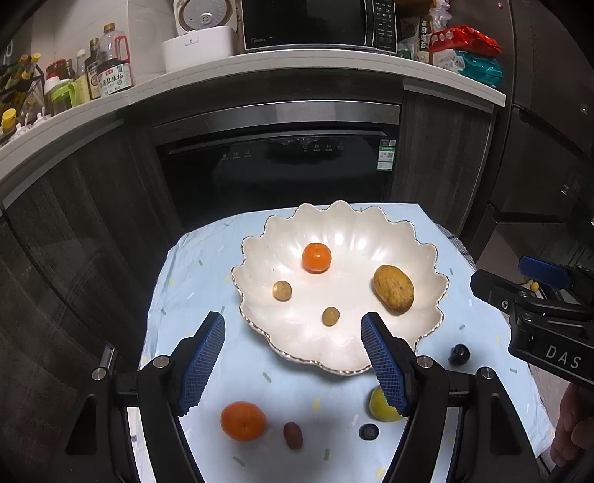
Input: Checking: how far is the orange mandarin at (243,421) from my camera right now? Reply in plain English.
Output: The camera's distance to the orange mandarin at (243,421) comes out to 17.5 cm.
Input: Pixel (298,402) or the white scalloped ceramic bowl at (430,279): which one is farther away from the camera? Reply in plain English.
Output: Of pixel (298,402) and the white scalloped ceramic bowl at (430,279), the one with the larger depth is the white scalloped ceramic bowl at (430,279).
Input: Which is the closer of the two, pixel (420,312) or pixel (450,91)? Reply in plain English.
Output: In this photo, of pixel (420,312) and pixel (450,91), the one closer to the camera is pixel (420,312).
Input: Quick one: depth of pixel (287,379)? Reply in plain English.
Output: The depth at pixel (287,379) is 24.2 cm.
